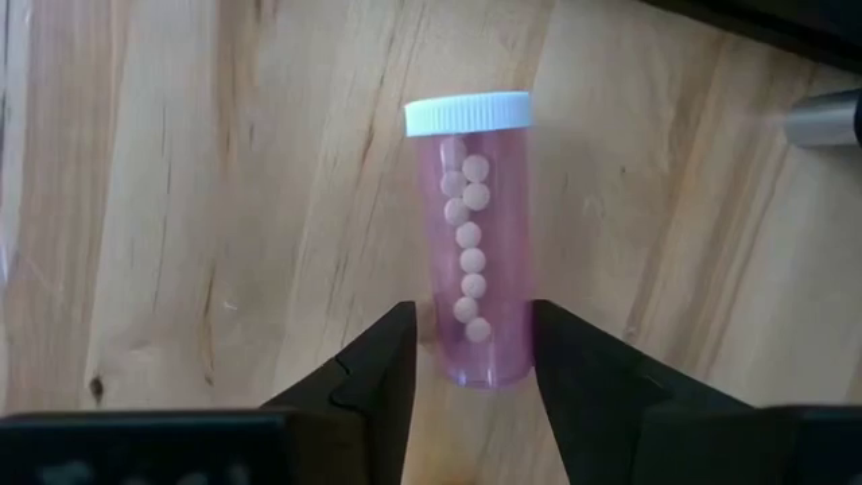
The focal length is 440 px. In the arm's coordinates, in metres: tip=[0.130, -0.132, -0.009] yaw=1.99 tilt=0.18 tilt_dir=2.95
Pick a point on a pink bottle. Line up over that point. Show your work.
Pink bottle: pixel (480, 256)
Spot straight below the gripper: (480, 316)
Error right in the picture: about -0.002 m
Error up in the picture: about 0.017 m
Picture right, in the arm's axes = (cos(yaw), sin(yaw)) = (cos(1.99), sin(1.99)) = (-0.407, 0.913)
Picture up, in the arm's axes = (-sin(yaw), cos(yaw)) = (-0.913, -0.407)
Move = error right * picture right + error up * picture up = -0.002 * (-0.407, 0.913) + 0.017 * (-0.913, -0.407) = (-0.015, -0.009) m
Target = tip + move = (0.130, -0.132) + (-0.015, -0.009) = (0.115, -0.141) m
Length of the move = sqrt((-0.015)^2 + (-0.009)^2) = 0.017 m
Already lined up (within 0.02 m)? 0.017 < 0.02, so yes
